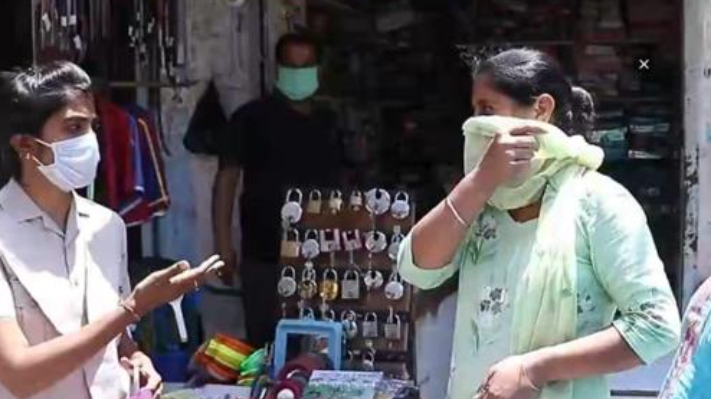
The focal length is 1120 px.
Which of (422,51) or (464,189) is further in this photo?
(422,51)

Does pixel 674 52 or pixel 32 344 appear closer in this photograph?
pixel 32 344

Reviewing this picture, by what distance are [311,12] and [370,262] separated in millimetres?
2689

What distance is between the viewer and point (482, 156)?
2.08 metres

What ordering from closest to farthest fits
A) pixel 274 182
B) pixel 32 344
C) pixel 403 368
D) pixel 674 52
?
pixel 32 344
pixel 403 368
pixel 274 182
pixel 674 52

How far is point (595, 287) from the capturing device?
6.66 feet

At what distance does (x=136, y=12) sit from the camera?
5045 millimetres

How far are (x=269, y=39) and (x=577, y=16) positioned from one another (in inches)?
91.7

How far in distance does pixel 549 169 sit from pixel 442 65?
529 cm

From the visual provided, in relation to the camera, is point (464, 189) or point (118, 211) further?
point (118, 211)

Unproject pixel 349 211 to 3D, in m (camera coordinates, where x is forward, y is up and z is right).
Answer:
(4.13, -0.04, -0.02)

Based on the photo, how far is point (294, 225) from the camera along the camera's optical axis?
4.17 meters

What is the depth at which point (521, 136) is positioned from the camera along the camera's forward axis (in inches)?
79.8

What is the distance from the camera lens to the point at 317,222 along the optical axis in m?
4.15

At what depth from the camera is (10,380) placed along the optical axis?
1990 mm

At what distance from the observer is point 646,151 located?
6.46 metres

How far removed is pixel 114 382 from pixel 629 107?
5.12m

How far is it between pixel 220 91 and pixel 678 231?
2.20 metres

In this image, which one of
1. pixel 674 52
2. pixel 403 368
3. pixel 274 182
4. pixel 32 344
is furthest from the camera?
pixel 674 52

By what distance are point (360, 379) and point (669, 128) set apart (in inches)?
134

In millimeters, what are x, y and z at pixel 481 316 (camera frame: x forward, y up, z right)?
(2093, -217, 235)

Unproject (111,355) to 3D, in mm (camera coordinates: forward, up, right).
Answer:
(2198, -307, -482)

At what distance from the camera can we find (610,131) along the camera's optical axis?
21.1ft
